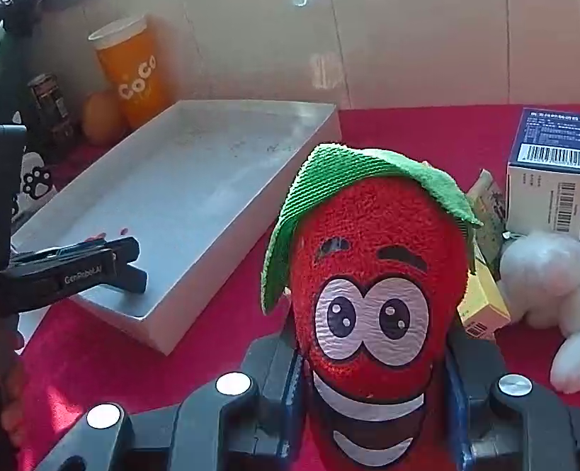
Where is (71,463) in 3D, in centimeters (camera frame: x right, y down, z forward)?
(-4.0, 4.0, 6.3)

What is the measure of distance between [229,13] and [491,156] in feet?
1.186

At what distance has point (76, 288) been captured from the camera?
230 millimetres

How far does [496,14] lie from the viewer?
391 millimetres

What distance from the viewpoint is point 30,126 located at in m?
0.574

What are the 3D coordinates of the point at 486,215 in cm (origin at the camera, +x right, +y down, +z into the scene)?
(12.5, -1.2, 25.8)

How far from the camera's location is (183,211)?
434 mm

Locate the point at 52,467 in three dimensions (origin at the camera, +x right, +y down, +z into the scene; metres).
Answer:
(-0.044, 0.041, 0.061)

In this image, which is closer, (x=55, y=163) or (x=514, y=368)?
(x=514, y=368)

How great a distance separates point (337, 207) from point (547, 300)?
0.177 meters

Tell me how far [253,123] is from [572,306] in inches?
16.79

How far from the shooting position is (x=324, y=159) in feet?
0.313

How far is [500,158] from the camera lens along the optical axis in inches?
14.71

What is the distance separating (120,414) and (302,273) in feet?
0.163

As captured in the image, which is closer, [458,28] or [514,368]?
[514,368]

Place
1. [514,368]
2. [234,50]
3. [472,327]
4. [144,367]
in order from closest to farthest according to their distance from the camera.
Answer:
[472,327], [514,368], [144,367], [234,50]

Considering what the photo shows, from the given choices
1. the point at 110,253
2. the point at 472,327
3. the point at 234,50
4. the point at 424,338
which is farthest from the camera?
the point at 234,50

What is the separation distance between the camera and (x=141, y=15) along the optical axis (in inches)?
21.25

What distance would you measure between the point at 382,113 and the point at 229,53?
0.217 metres

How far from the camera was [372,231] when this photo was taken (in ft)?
0.290

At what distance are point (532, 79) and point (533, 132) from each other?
24.6 cm

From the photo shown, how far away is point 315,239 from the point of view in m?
0.095

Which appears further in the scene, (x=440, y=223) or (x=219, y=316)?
(x=219, y=316)
